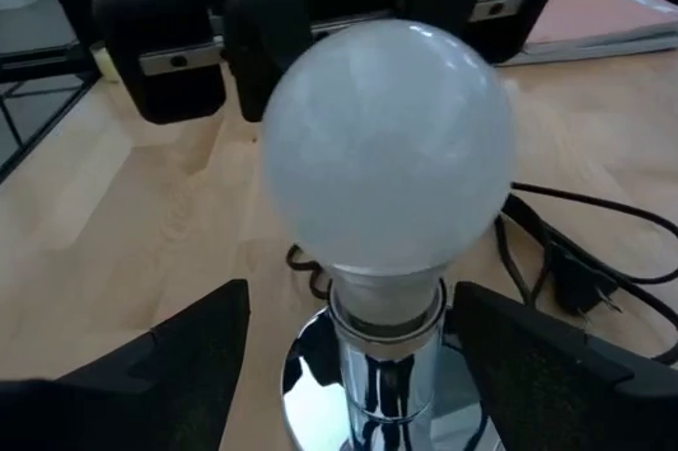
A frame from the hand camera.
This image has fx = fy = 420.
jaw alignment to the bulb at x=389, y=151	0 centimeters to the right and 4 centimeters up
